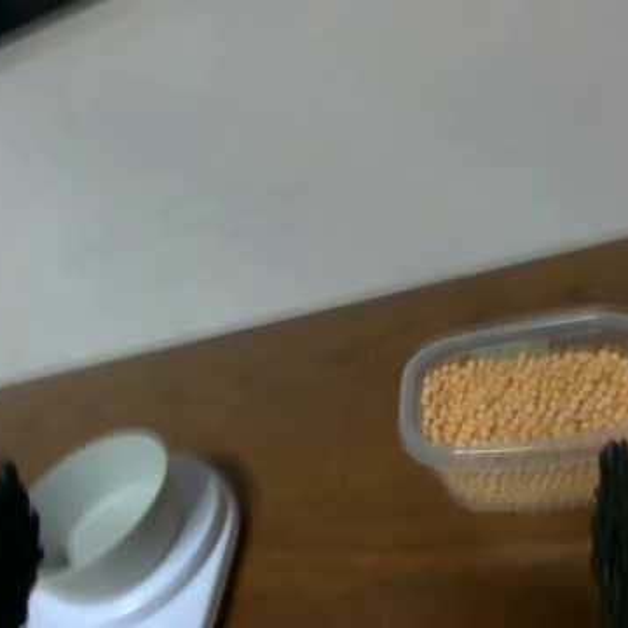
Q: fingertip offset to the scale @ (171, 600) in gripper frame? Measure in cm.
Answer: It's 8.3 centimetres to the left, 23.9 centimetres down and 17.2 centimetres forward.
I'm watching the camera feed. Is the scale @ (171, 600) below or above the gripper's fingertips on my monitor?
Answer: The scale @ (171, 600) appears below the gripper's fingertips in the photo.
